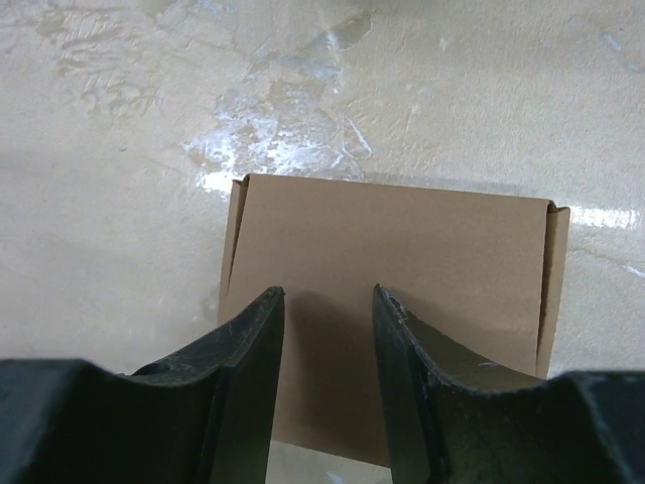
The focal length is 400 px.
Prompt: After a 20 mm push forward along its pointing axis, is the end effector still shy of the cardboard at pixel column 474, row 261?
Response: no

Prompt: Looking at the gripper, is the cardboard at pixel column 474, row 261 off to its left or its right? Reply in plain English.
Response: With the gripper as reference, the cardboard at pixel column 474, row 261 sits to the right.

